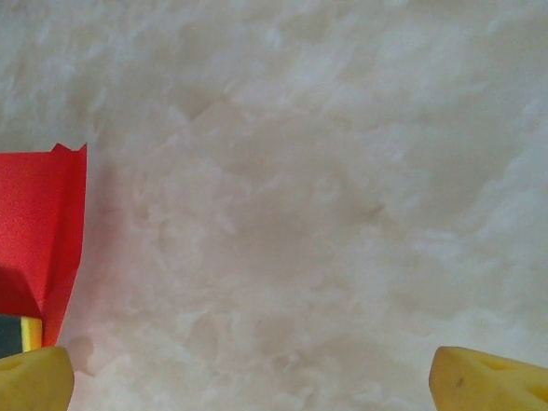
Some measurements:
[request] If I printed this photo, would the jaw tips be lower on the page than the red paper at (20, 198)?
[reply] Yes.
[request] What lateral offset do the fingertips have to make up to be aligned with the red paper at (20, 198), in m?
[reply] My estimate is 0.143 metres to the left.
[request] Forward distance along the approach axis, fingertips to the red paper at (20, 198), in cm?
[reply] 14.5 centimetres ahead.
